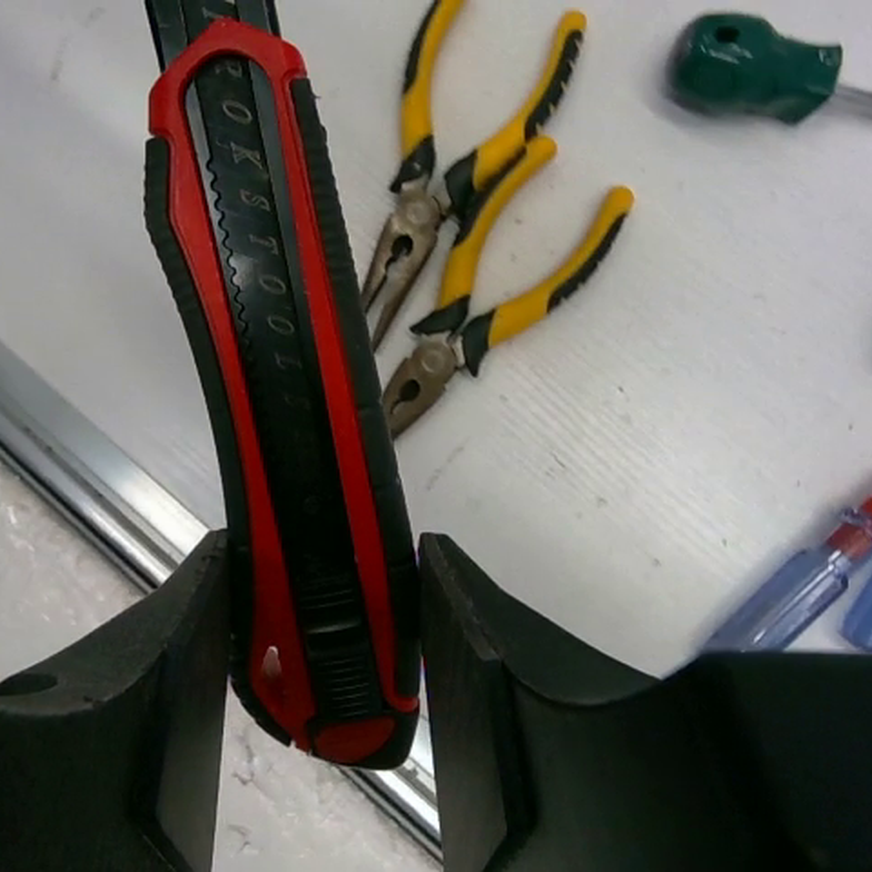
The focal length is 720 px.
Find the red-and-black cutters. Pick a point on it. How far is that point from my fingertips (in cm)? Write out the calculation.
Where the fingertips would meet: at (324, 553), depth ≈ 14.9 cm
Red-and-black cutters: at (289, 364), depth ≈ 12.5 cm
Ahead = object depth − fingertip depth = 12.5 − 14.9 = -2.4 cm
Right of the fingertips ≈ -0.6 cm
Down from the fingertips ≈ -3.7 cm
Total distance = √(ahead² + right² + down²) = √((-2.4)² + (-0.6)² + (-3.7)²) = 4.5 cm
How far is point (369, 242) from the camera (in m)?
0.31
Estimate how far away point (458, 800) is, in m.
0.09
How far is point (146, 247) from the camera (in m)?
0.33
